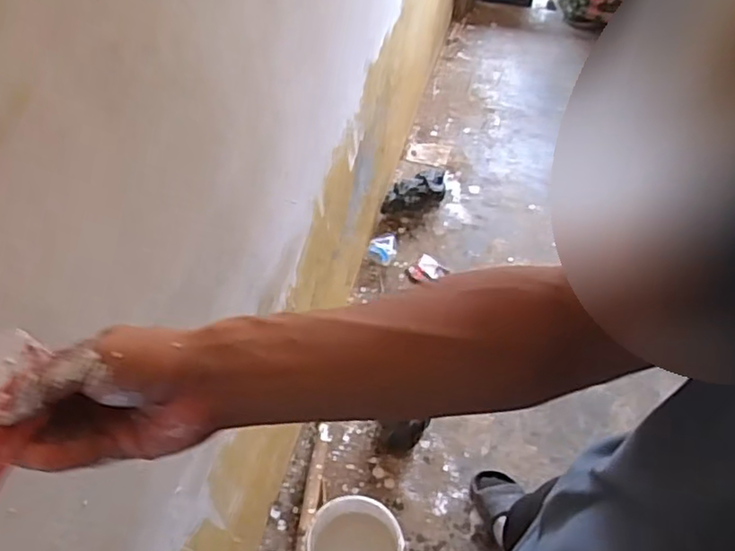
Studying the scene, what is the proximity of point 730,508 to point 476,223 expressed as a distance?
1.569 meters

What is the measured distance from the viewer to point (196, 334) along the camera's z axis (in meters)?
0.358

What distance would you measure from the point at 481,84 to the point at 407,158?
406 mm

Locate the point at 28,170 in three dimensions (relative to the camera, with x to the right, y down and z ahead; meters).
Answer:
(-0.238, -0.073, 0.439)

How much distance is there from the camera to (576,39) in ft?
7.547

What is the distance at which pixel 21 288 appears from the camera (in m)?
0.455

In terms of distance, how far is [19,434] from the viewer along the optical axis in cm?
33.2

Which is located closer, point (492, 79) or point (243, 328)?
point (243, 328)

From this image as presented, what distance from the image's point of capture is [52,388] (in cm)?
33.5

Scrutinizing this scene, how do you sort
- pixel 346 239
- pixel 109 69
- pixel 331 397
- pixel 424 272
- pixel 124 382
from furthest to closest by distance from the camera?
pixel 424 272 → pixel 346 239 → pixel 109 69 → pixel 331 397 → pixel 124 382

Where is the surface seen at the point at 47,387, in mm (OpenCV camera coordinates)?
(-174, 61, 334)

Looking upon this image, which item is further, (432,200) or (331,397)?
(432,200)

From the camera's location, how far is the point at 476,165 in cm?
195.4

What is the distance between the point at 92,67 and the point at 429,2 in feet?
5.660

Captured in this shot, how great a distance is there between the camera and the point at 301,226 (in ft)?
3.459

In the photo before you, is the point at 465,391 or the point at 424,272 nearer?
the point at 465,391

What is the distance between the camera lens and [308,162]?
3.768ft

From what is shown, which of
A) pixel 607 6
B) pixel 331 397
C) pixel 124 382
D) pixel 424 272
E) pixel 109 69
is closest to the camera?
pixel 124 382

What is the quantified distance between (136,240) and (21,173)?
175 millimetres

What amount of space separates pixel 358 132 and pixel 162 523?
0.871m

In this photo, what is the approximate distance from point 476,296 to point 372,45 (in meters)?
1.057

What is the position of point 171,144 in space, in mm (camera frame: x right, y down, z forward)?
(-196, -131, 634)

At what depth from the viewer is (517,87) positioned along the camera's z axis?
2.152 meters
